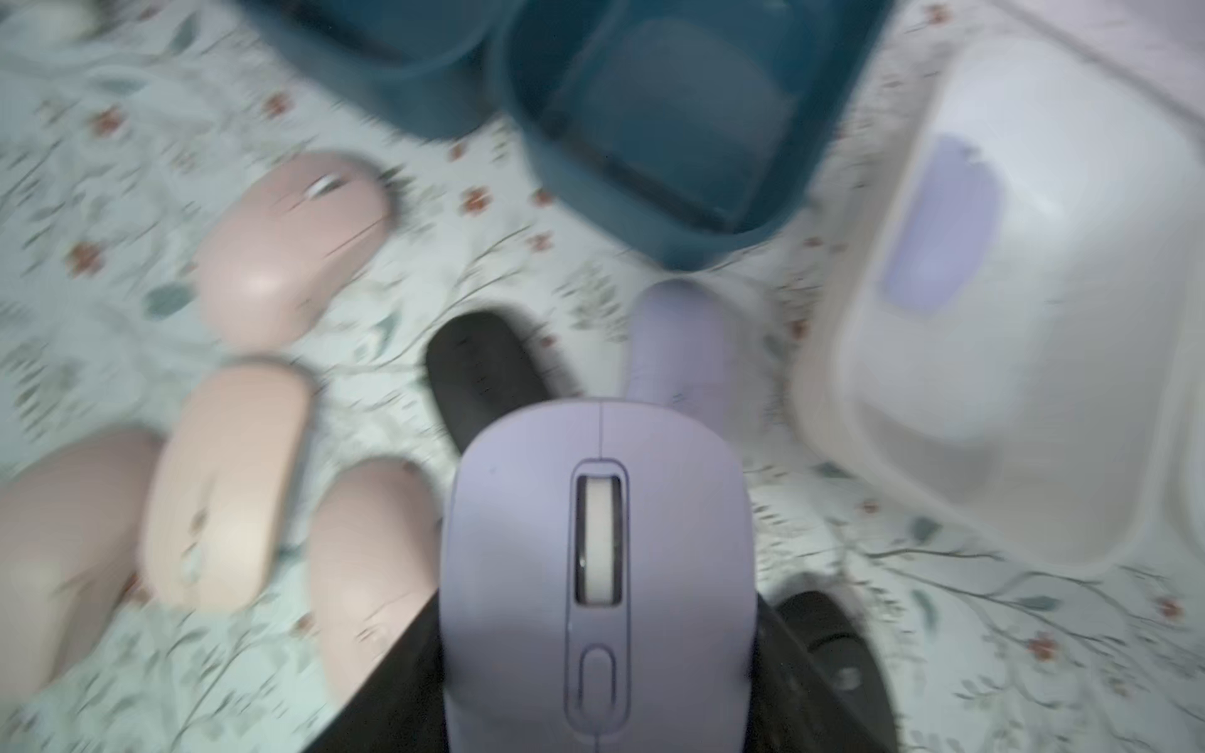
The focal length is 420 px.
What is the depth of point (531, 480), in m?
0.071
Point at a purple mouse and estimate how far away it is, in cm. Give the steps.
Pixel: (597, 521)
Edge pixels: (441, 576), (754, 576)
Size in the image = 754 - 441 = 313 px
Physical size ≈ 5.1 cm
Distance from the camera = focal length × physical size / size in the image = 420 × 5.1 / 313 = 6.8 cm
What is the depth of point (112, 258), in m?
0.231
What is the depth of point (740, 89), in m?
0.297
